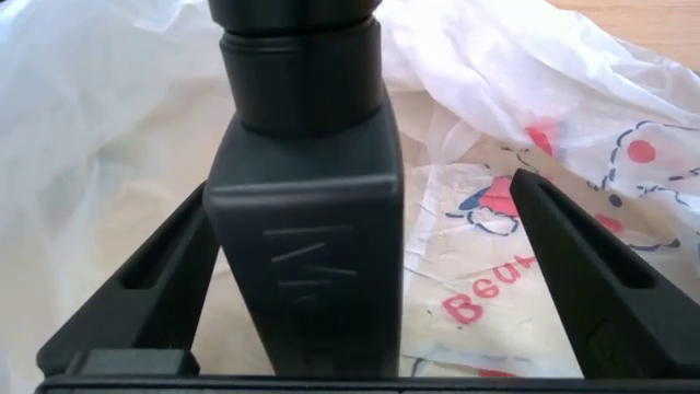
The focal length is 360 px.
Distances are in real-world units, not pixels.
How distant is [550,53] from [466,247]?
112mm

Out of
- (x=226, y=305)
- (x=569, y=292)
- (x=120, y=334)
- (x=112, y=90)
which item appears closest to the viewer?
(x=120, y=334)

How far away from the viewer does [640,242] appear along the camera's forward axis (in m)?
0.163

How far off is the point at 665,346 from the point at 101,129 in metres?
0.174

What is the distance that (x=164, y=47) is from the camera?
0.145 metres

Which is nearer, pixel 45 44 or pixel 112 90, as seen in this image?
pixel 45 44

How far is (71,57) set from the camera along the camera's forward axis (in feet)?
0.392

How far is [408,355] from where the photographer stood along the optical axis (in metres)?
0.141

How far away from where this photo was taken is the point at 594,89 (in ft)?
0.584

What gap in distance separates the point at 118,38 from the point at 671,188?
0.232m

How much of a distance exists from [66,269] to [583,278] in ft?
0.521

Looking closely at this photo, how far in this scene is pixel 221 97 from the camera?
176 millimetres

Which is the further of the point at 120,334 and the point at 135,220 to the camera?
the point at 135,220

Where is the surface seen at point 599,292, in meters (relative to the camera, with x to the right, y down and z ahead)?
(0.056, 0.021, 0.079)

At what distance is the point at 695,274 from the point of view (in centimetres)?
14.2

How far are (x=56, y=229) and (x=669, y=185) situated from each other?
24.1 cm

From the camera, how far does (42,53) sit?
0.111 metres

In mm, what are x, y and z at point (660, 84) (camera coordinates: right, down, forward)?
(142, -51, 162)

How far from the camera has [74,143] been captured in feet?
0.410

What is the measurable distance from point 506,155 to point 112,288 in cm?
20.8

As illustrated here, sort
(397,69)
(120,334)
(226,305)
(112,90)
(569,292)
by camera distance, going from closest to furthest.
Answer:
(120,334), (569,292), (112,90), (226,305), (397,69)

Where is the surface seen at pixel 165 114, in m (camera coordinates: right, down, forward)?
(-0.082, -0.037, 0.160)

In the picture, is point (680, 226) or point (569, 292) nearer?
point (569, 292)
